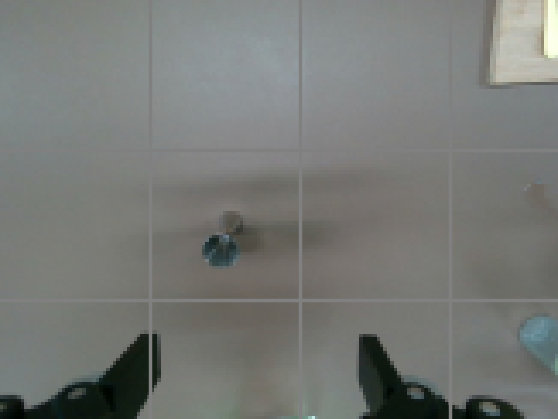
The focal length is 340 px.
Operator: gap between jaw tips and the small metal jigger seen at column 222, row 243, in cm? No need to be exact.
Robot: 30 centimeters
